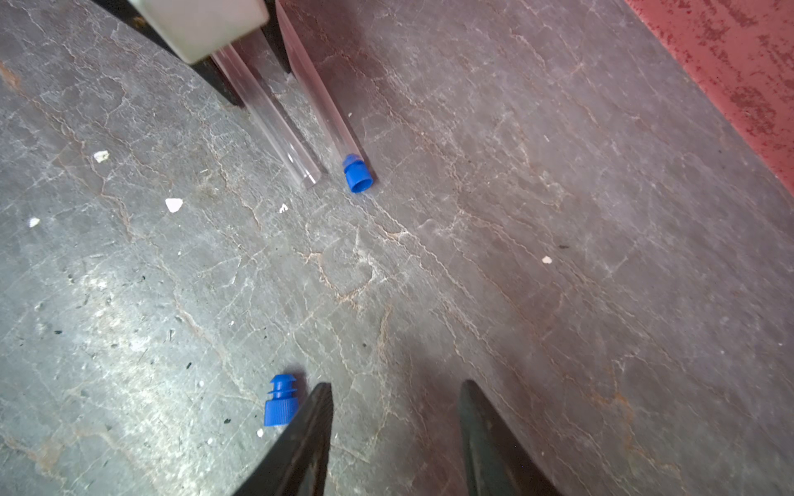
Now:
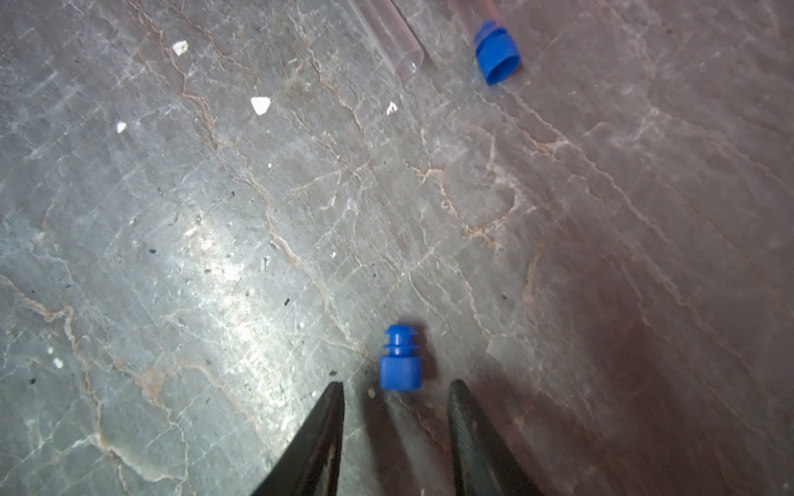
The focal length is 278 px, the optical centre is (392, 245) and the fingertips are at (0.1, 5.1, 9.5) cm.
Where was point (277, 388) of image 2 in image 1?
[176, 441]
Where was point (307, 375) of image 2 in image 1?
[204, 425]
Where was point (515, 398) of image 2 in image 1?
[371, 420]
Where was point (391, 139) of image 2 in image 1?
[282, 231]
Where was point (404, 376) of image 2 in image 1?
[283, 414]
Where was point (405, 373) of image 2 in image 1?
[284, 411]
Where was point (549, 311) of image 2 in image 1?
[395, 352]
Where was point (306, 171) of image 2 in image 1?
[211, 257]
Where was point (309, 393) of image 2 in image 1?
[205, 441]
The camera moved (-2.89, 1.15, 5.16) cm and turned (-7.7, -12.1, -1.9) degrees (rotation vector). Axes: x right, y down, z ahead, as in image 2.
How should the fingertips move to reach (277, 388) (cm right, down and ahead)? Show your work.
In image 1: (176, 441)
Lens distortion: small, but non-square pixels can throw off triangulation
Estimated depth ≈ 11.0 cm
Right of the camera ≈ -4.6 cm
Down from the camera ≈ 5.3 cm
Offset = (right, down, depth) - fingertips = (-4.6, 5.3, 11.0) - (0.1, 5.1, 9.5) = (-4.7, 0.2, 1.5) cm
Would closing now pinch that exact spot? maybe
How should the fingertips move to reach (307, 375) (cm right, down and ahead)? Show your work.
In image 1: (204, 425)
Lens distortion: small
With the camera's turn undone = (204, 425) rotated by (7.7, 12.1, 1.9) degrees = (285, 357)
Disparity in x = 285 - 307 = -22 px
Pixels from centre = 285 - 392 = -107 px
Depth = (focal length · move right - pixels from centre · move ahead) / disparity = (278 · (-2.89) - (-107) · 5.16) / (-22) = (-803.42 - (-552.12)) / (-22) = -251.3 / (-22) = 11.4 cm
Right of the camera ≈ -3.5 cm
Down from the camera ≈ 5.0 cm
Offset = (right, down, depth) - fingertips = (-3.5, 5.0, 11.4) - (0.1, 5.1, 9.5) = (-3.6, -0.1, 1.9) cm
Would closing now pinch that exact spot? no
